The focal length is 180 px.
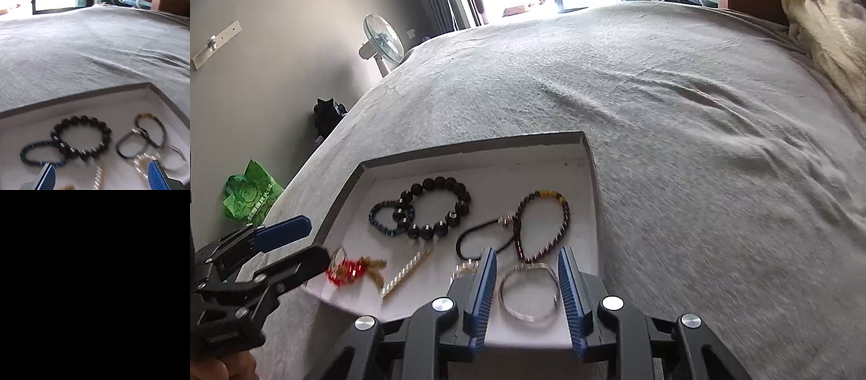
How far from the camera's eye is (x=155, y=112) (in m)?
0.313

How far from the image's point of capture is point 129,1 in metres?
1.360

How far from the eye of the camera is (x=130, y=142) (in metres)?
0.256

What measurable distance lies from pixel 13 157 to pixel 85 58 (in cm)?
31.9

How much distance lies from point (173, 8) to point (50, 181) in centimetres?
126.5

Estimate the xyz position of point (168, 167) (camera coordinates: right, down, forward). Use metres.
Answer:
(0.107, 0.103, 0.222)

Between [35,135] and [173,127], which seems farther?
[173,127]

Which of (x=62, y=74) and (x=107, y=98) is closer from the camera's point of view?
(x=107, y=98)

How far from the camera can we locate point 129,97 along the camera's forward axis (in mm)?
330

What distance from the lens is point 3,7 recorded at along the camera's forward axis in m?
2.430

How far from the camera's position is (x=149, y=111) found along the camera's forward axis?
1.027 feet

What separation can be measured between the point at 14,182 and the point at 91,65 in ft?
1.050

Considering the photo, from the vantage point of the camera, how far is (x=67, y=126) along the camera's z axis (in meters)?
0.264

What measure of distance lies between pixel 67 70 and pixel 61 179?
26.5cm

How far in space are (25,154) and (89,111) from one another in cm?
13.0

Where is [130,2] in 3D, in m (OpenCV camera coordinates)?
(0.293, -0.813, 1.348)

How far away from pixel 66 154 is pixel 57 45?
1.263 feet

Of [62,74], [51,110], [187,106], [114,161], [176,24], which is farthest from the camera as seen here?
[176,24]

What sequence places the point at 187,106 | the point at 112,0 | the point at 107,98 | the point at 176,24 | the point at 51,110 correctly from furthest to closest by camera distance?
the point at 112,0, the point at 176,24, the point at 187,106, the point at 107,98, the point at 51,110

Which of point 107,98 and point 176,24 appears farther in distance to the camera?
point 176,24

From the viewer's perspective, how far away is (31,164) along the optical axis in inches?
8.17

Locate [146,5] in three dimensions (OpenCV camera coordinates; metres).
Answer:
(0.390, -0.722, 1.214)

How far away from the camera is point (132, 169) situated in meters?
0.217
